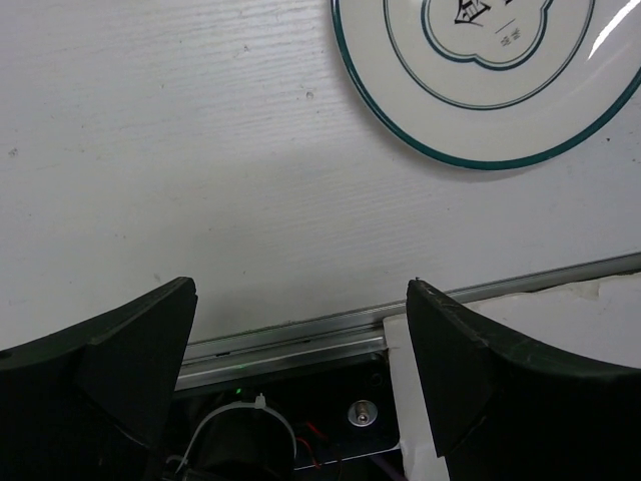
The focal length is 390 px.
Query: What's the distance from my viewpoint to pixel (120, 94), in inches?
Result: 8.5 inches
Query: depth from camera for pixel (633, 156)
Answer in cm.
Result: 23.7 centimetres
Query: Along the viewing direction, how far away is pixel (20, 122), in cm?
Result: 21.6 centimetres
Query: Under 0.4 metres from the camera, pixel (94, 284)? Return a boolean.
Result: True
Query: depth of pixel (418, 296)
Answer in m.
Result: 0.134 metres
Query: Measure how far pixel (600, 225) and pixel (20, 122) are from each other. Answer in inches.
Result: 13.8 inches
